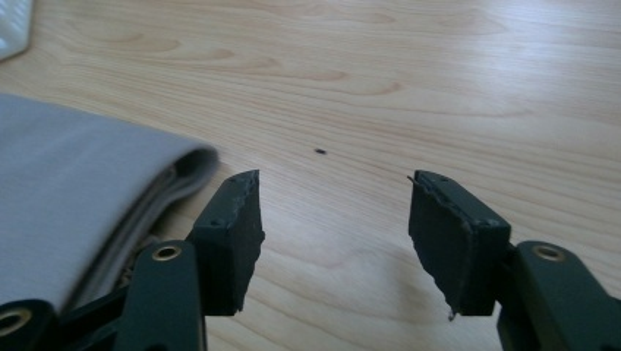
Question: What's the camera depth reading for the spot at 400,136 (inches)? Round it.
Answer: 6 inches.

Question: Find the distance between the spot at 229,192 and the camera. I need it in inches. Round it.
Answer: 3 inches.

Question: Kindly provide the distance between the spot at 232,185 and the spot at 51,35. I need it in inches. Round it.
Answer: 12 inches.

